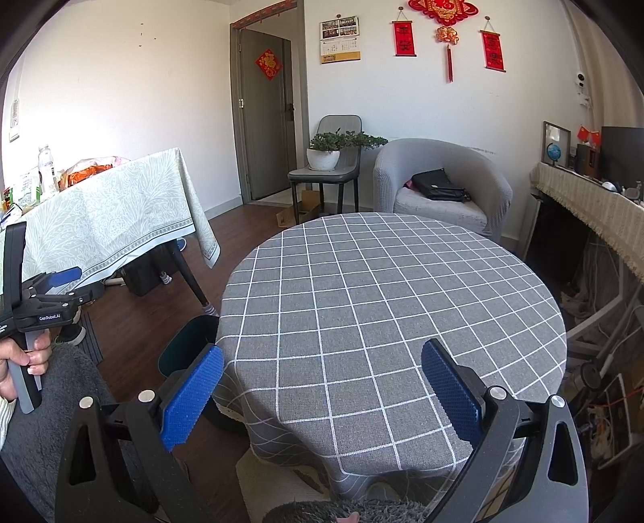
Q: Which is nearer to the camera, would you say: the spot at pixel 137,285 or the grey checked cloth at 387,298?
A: the grey checked cloth at 387,298
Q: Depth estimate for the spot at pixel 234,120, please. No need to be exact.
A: 2027 millimetres
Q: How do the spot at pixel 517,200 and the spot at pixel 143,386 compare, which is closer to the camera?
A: the spot at pixel 143,386
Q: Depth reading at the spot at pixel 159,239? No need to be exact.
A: 645 millimetres
